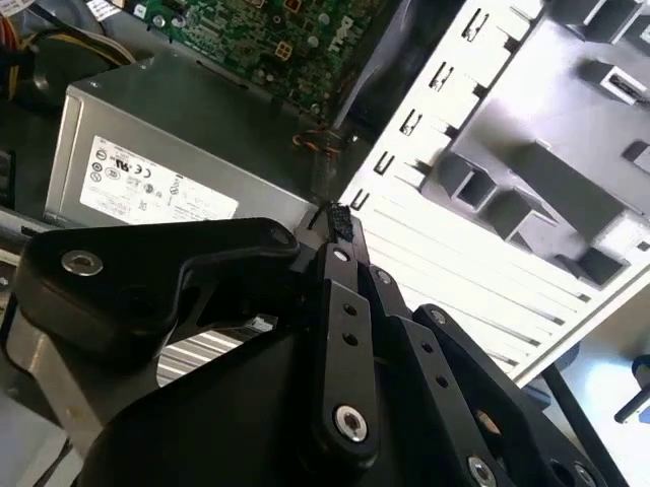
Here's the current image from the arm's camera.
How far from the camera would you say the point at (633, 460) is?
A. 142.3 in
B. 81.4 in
B. 81.4 in
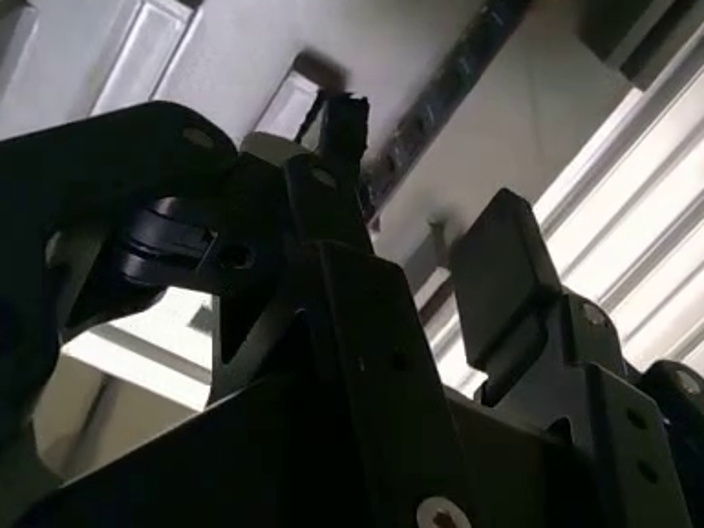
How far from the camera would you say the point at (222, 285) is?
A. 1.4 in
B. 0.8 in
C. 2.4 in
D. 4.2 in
D. 4.2 in
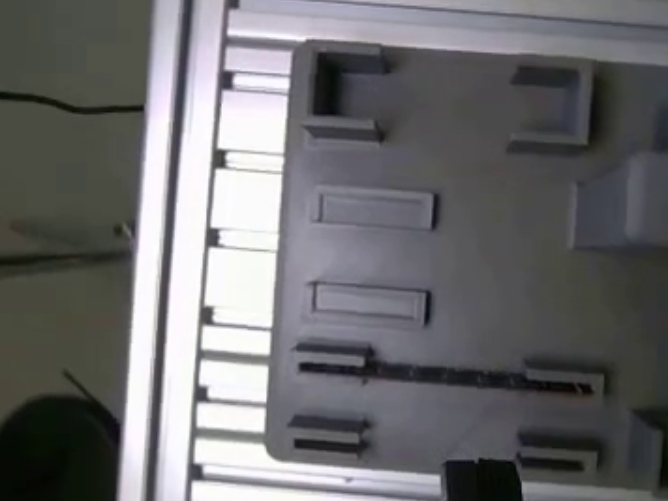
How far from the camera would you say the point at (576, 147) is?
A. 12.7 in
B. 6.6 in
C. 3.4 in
A. 12.7 in
